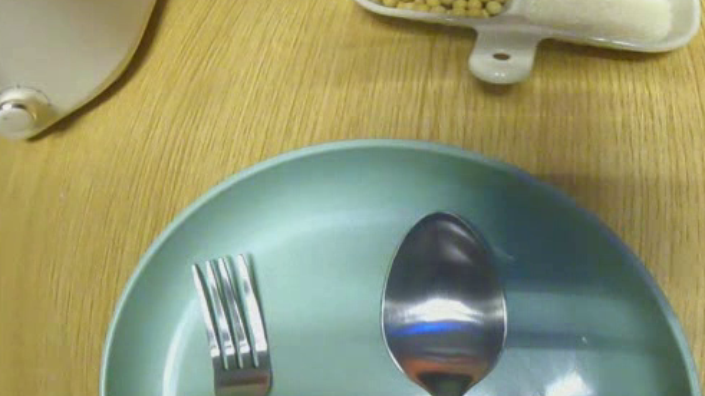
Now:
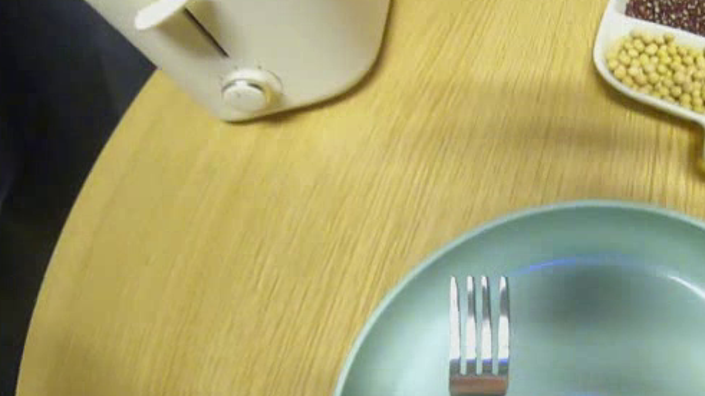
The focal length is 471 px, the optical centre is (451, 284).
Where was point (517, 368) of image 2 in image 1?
[282, 355]
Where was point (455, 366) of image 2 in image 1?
[219, 363]
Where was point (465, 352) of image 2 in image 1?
[224, 346]
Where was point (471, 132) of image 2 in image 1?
[225, 95]
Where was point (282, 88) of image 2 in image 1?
[48, 99]
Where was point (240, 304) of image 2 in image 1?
[50, 323]
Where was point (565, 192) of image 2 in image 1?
[318, 140]
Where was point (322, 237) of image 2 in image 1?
[99, 240]
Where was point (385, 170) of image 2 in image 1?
[146, 155]
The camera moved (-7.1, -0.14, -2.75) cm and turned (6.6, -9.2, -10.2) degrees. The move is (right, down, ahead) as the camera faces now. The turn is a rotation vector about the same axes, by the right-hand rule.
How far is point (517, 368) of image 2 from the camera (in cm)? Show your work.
In image 1: (282, 355)
Lens distortion: too large to triangulate
Estimated depth: about 19.7 cm
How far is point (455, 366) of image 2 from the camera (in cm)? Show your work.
In image 1: (219, 363)
Lens distortion: too large to triangulate
Estimated depth: about 19.8 cm
